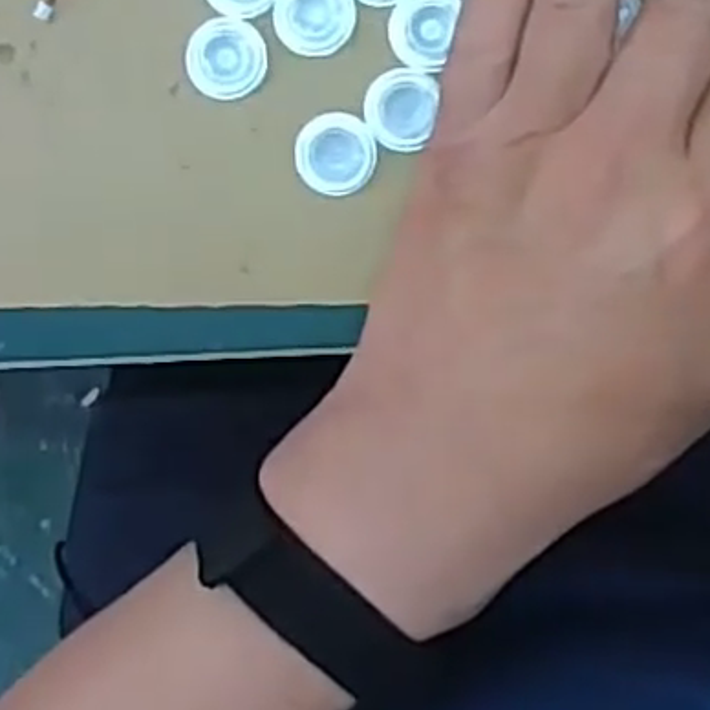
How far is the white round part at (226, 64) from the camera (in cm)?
34.5
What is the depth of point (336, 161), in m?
0.34
